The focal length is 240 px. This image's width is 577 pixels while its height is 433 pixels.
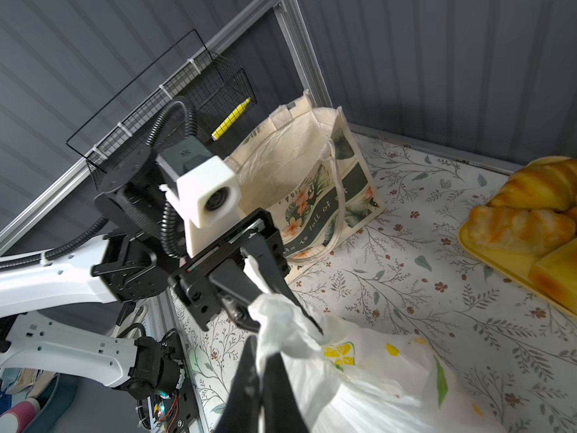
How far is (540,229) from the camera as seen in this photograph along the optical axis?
14.92 inches

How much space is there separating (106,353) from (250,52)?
2.279ft

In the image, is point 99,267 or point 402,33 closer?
point 99,267

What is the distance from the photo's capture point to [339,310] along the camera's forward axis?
18.69 inches

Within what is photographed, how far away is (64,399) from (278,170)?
0.807m

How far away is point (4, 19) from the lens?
35.8 cm

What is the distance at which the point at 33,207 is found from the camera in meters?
0.475

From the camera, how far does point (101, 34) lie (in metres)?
0.436

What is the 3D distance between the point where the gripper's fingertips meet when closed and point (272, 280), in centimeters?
7.9

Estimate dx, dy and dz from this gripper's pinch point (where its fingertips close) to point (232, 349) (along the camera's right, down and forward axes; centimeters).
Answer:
(-11.1, 22.0, 42.4)

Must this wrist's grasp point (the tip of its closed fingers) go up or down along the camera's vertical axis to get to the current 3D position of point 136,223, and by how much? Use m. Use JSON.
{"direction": "up", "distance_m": 0.043}

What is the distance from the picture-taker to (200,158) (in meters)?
0.139

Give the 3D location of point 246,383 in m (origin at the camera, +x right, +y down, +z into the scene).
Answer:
(-0.012, 0.044, 0.069)

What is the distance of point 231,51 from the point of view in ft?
1.932

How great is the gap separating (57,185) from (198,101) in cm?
36.5

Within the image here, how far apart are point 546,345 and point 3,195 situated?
3.119 feet

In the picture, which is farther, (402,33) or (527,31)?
(402,33)

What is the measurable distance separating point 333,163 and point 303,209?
0.086 metres

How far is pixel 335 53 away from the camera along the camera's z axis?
2.090 ft

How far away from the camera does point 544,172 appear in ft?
1.351

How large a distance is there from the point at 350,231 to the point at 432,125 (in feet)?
0.985

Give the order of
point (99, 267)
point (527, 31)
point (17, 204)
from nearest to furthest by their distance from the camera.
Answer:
point (99, 267) < point (527, 31) < point (17, 204)

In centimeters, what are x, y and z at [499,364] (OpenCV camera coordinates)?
(27.3, 18.1, 35.5)

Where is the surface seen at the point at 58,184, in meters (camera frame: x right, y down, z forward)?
(-0.512, -0.066, 0.484)

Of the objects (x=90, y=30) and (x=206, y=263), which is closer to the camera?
(x=206, y=263)

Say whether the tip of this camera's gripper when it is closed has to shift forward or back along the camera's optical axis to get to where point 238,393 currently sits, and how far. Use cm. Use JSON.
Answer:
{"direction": "back", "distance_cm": 2.9}

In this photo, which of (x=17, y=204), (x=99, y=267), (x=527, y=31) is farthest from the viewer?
(x=17, y=204)
